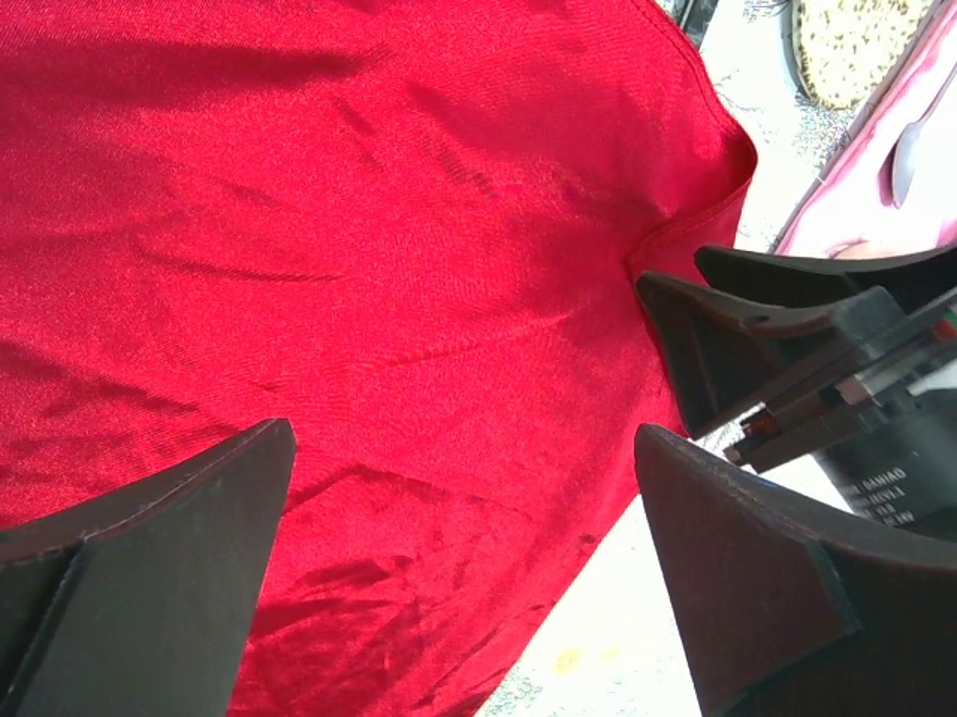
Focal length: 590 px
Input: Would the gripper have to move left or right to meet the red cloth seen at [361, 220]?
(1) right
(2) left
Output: (2)
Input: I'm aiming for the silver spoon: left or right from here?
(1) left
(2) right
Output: (2)
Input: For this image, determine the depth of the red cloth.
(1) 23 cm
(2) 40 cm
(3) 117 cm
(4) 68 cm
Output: (1)
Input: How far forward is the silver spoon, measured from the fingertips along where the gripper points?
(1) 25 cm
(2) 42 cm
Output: (1)
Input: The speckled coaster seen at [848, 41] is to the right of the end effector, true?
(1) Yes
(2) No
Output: (1)
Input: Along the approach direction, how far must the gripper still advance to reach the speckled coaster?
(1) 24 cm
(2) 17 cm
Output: (1)
